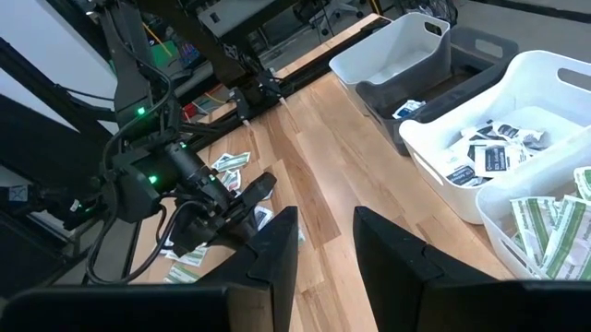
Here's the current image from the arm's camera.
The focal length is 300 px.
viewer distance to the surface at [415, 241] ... 7.6 centimeters
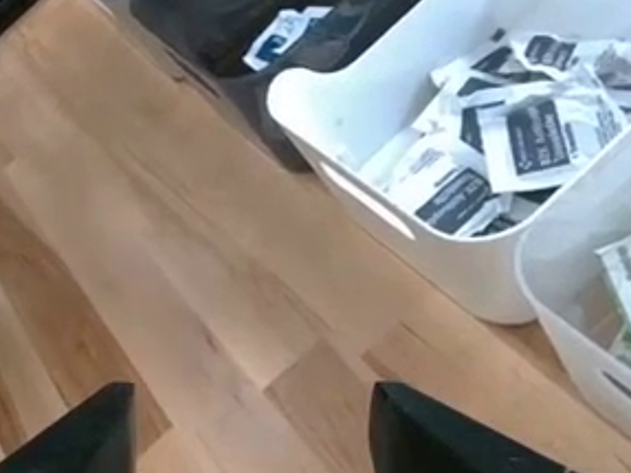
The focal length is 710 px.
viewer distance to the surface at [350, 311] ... 33.9 centimeters
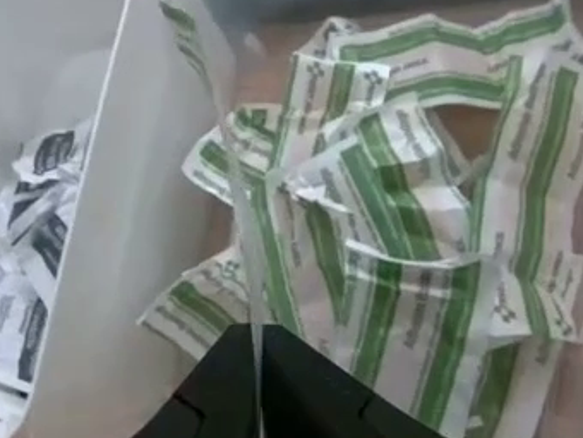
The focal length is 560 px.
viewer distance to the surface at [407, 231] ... 16.8 centimeters
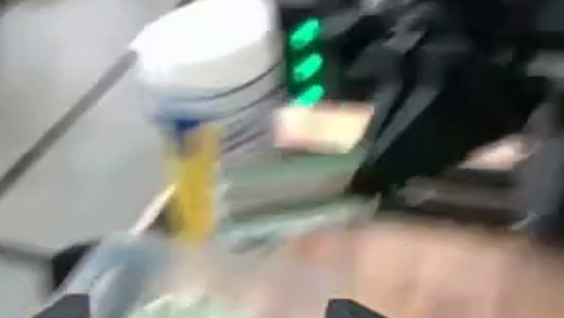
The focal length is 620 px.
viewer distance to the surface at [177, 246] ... 55.8 centimeters
